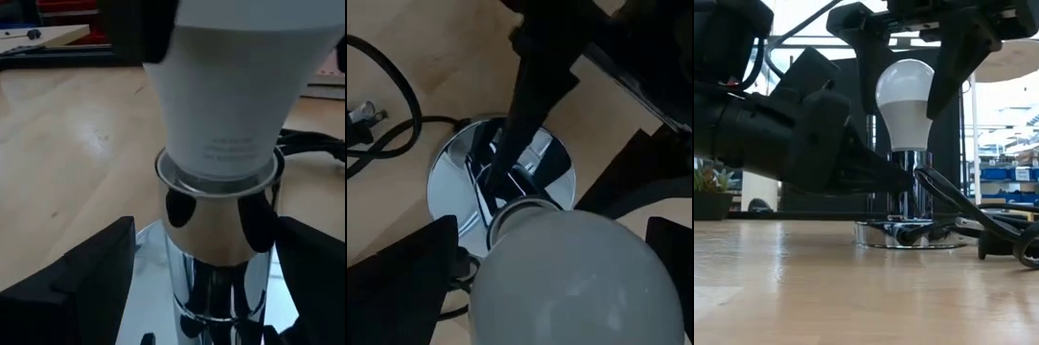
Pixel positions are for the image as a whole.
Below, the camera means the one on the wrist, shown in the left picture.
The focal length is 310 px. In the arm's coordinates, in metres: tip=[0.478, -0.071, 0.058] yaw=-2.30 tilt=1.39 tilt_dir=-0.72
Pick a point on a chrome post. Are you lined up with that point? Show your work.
Chrome post: pixel (217, 239)
Where the gripper would land if lowered vertically: (202, 322)
Error right in the picture ≈ 0.001 m
Error up in the picture ≈ -0.021 m (as if seen from straight overhead; perspective puts the point's pixel above the landing spot)
Picture right, in the arm's axes = (cos(yaw), sin(yaw)) = (cos(-2.30), sin(-2.30)) = (-0.666, -0.746)
Picture up, in the arm's axes = (-sin(yaw), cos(yaw)) = (0.746, -0.666)
Move = error right × picture right + error up × picture up = 0.001 × (-0.666, -0.746) + (-0.021) × (0.746, -0.666) = (-0.016, 0.013) m
Goal = tip + move = (0.478, -0.071) + (-0.016, 0.013) = (0.462, -0.058) m
Distance to move = √((-0.016)² + 0.013²) = 0.021 m
Lined up (within 0.02 m)? 0.021 ≥ 0.02, so no
